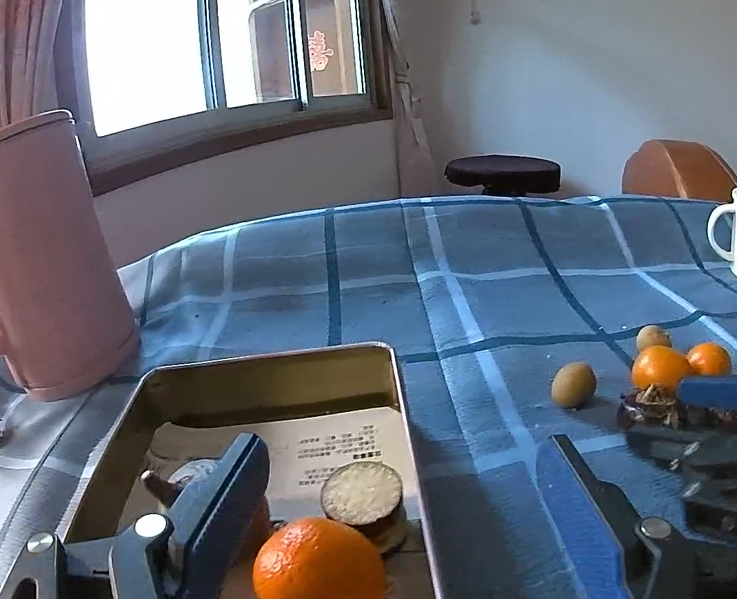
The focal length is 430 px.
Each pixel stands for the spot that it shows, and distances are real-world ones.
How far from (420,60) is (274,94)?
1.199 metres

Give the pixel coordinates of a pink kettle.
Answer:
[31,265]

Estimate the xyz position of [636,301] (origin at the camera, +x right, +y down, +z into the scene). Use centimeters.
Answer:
(23.9, -0.2, 32.6)

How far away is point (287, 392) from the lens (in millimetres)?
241

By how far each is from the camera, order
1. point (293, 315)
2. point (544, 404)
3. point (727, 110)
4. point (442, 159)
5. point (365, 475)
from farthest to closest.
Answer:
point (442, 159)
point (727, 110)
point (293, 315)
point (544, 404)
point (365, 475)

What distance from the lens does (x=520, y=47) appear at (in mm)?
2066

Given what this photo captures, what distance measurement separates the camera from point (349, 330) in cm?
33.5

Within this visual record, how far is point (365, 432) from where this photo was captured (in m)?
0.226

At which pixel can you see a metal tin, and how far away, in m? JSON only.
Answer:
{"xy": [327, 381], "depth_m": 0.238}

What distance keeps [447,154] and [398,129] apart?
1.309 ft

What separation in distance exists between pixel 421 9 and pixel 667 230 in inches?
99.04

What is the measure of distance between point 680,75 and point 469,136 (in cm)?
139.6

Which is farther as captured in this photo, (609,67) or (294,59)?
(609,67)

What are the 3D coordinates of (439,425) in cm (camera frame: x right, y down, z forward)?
(4.0, 7.1, 22.9)

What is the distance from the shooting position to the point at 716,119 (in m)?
1.643

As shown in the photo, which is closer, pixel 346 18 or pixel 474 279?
pixel 474 279

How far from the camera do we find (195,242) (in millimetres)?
434

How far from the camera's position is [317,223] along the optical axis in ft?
1.420

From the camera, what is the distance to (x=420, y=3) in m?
2.192

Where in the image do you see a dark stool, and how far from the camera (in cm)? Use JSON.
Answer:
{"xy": [503, 175], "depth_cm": 199.3}
